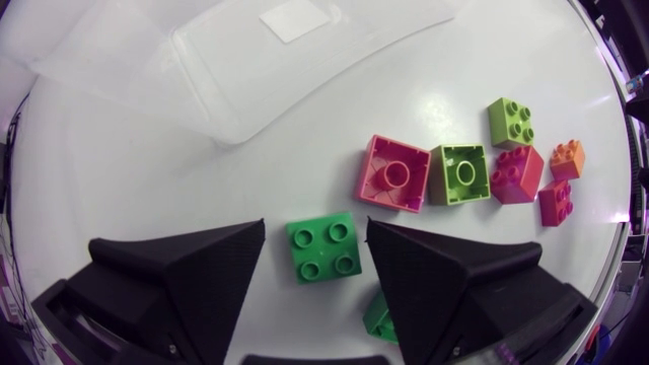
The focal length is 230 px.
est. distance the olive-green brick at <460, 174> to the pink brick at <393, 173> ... 4.3 centimeters
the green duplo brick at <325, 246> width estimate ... 3.2 centimeters
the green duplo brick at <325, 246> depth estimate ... 10.3 centimeters
